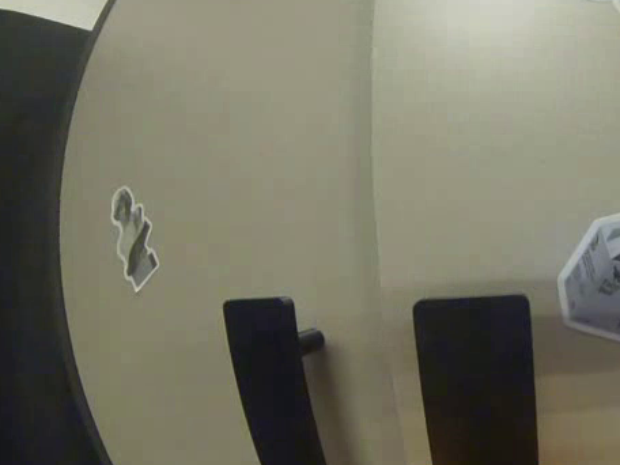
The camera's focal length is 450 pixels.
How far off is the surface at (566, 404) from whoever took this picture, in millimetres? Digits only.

114

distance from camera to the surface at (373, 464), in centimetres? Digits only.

15.9

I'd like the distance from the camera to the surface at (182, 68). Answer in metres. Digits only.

0.228

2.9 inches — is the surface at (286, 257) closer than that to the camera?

No

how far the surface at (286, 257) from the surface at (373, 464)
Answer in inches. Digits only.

4.1

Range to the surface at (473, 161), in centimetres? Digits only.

13.6

